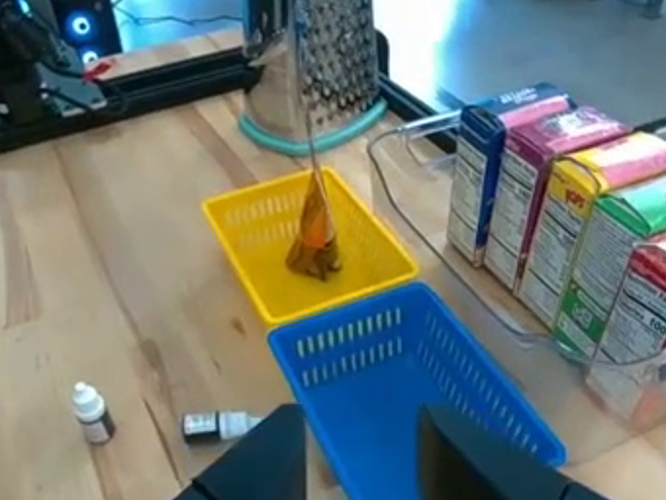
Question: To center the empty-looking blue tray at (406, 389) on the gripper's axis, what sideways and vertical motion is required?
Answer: Right: 2.0 inches; down: 5.2 inches.

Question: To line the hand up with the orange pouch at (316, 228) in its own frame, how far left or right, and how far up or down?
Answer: Left: 0.4 inches; down: 1.6 inches.

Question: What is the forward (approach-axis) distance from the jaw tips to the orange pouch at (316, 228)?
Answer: 15.0 inches.

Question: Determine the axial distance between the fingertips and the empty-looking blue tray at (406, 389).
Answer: 11.5 inches.

